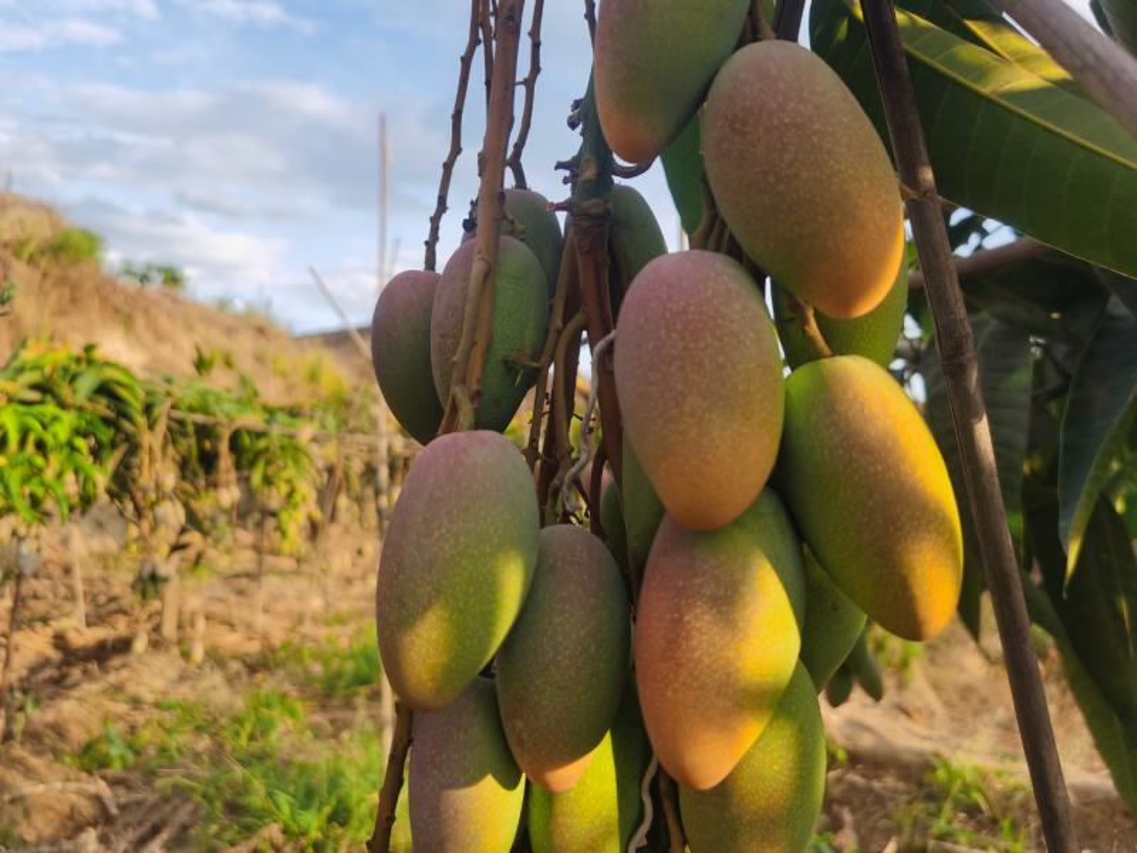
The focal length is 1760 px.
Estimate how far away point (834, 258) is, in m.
0.687
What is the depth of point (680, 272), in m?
0.695
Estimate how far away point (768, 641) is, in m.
0.689
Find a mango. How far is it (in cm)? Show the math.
Pixel: (718, 637)
Edge pixels: (687, 785), (766, 489)
Size in the image = √((766 − 687)² + (785 − 489)²) = 306 px
Real size ≈ 12.0 cm
Distance from the camera = focal length × real size / size in the image = 1760 × 12.0 / 306 = 69.0 cm
